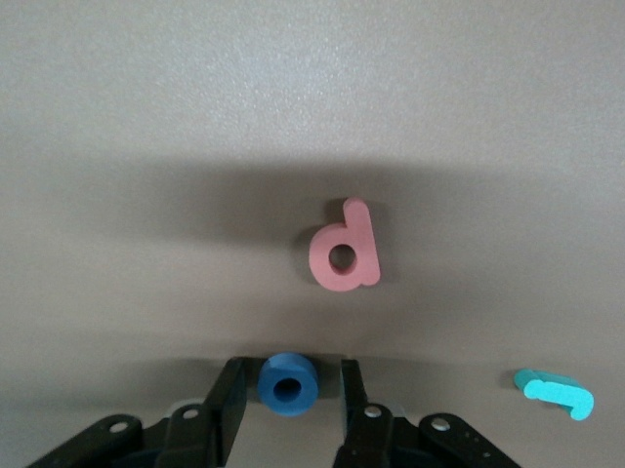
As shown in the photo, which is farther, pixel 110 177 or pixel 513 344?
pixel 513 344

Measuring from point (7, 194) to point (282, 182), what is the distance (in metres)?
0.100

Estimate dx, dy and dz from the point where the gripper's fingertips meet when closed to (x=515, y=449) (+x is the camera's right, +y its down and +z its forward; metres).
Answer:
(0.102, 0.035, 0.008)

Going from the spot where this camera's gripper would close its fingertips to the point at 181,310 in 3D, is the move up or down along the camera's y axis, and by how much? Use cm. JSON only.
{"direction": "up", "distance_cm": 3.4}

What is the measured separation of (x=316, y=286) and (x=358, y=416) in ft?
0.168

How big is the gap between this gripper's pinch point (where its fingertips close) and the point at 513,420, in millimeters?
101

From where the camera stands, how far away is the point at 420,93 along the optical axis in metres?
0.132

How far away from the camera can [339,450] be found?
3.60 inches

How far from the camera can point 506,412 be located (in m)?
0.167

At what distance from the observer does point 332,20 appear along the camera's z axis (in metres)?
0.125

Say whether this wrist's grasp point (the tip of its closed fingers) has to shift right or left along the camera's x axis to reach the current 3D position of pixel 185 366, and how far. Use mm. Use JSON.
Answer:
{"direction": "left", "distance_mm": 44}

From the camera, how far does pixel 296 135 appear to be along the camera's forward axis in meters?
0.134

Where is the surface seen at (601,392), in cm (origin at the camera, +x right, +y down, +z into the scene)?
(12.6, 6.8, 16.5)

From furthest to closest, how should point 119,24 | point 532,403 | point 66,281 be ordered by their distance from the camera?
point 532,403
point 66,281
point 119,24

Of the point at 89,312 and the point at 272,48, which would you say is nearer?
the point at 272,48

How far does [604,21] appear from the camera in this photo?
0.419ft

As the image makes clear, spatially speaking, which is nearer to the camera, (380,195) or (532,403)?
(380,195)

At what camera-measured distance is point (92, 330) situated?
15.1 centimetres

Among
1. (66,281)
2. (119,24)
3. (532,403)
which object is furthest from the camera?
(532,403)

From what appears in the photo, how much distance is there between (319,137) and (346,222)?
0.104ft

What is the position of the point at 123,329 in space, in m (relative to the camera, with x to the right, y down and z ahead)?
(-0.077, 0.037, 0.151)

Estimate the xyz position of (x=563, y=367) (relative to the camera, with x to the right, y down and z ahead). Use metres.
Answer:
(0.107, 0.056, 0.162)

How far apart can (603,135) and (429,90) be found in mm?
67

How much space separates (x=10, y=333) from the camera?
150 millimetres

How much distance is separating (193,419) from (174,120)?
9.8 centimetres

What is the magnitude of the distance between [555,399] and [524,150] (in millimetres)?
104

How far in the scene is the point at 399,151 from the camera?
137 mm
